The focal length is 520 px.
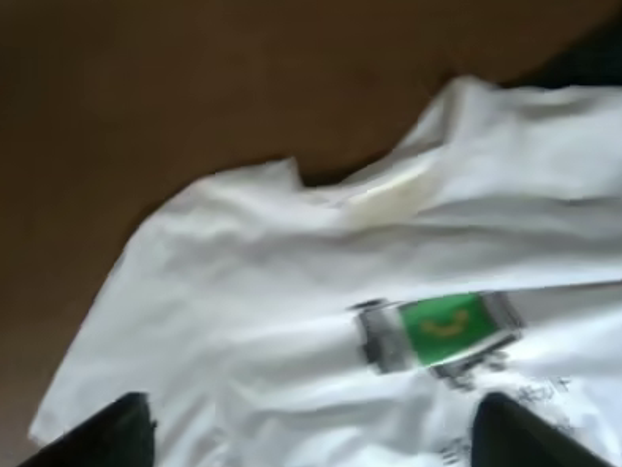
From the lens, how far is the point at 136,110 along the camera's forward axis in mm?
444

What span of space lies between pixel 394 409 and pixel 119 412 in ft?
1.182

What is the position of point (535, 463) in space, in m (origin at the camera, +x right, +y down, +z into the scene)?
(0.031, 0.031, 0.070)

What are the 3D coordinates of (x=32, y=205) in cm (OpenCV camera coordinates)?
(-24.8, -2.5, 45.6)

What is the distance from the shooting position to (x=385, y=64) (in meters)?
0.416

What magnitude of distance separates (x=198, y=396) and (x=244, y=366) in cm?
4.8

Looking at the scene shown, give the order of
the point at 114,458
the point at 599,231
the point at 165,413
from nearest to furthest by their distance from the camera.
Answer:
the point at 114,458 < the point at 599,231 < the point at 165,413

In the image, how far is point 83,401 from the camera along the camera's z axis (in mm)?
448

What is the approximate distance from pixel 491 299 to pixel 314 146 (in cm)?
18.7

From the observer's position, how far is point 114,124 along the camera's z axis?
1.466ft

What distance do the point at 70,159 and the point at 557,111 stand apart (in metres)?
0.410

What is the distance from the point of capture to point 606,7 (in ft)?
1.292

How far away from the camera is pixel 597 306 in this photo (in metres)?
0.391

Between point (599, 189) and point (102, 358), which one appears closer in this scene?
point (599, 189)

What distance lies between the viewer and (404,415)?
1.344 ft

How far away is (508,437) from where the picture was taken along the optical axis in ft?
0.258

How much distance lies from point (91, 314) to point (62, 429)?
10.6 cm

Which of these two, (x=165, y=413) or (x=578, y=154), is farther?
(x=165, y=413)

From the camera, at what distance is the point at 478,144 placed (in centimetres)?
40.4

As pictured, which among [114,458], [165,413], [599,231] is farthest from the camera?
[165,413]

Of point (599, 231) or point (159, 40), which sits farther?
point (159, 40)

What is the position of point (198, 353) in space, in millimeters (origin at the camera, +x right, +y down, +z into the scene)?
(-94, 101, 433)

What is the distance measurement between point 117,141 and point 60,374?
21.0 cm
